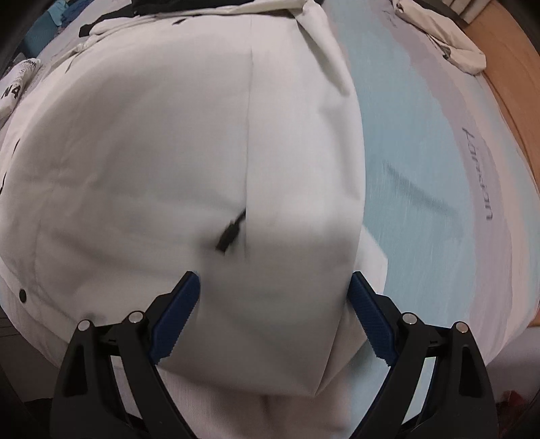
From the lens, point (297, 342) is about 4.1 inches away.
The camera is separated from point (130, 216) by 4.4 inches.
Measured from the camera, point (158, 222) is 4.4 inches away.
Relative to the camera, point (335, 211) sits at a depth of 4.6 inches.
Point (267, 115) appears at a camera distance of 4.8 inches.
